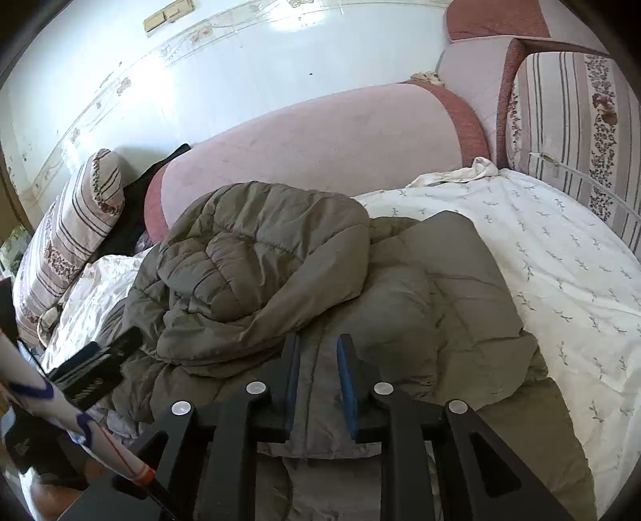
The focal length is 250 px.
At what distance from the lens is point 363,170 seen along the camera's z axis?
1.369ft

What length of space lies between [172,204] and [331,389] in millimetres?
489

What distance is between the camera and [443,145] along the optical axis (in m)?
0.393

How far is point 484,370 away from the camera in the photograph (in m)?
0.125

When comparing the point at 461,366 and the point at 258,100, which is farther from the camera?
the point at 258,100

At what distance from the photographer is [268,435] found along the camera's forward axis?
6.4 cm

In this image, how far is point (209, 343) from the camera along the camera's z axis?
0.524 ft

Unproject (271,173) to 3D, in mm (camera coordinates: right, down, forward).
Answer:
(-84, -187, 418)

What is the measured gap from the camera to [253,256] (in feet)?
0.654

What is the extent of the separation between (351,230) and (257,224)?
99mm

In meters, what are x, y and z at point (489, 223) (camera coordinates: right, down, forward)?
(0.245, -0.075, 0.282)

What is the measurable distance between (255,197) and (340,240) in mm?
130

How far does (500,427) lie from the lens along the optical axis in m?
0.101

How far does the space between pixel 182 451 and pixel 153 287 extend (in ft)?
0.797

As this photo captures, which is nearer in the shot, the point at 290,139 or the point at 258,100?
the point at 290,139

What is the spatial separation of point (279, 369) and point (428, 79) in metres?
0.794

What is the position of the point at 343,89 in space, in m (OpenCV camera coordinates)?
(0.076, -0.535, 0.557)

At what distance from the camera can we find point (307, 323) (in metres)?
0.161

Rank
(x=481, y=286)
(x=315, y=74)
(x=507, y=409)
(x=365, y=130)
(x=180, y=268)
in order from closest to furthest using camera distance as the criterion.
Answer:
(x=507, y=409), (x=481, y=286), (x=180, y=268), (x=365, y=130), (x=315, y=74)

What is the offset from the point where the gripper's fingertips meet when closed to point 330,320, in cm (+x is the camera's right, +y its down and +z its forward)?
(0.8, -0.7, 3.4)

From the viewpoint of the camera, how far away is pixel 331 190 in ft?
1.410

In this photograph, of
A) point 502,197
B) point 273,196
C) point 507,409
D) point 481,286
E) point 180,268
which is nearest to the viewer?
point 507,409

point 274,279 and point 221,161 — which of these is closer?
point 274,279

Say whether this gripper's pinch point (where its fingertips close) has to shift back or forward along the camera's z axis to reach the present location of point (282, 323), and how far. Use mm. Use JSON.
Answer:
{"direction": "forward", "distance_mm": 27}

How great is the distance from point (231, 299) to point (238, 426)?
0.130 meters

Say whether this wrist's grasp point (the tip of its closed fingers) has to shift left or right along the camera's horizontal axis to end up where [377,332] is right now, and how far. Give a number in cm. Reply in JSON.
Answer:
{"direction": "right", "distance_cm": 3.6}

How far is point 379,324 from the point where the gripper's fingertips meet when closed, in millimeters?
43
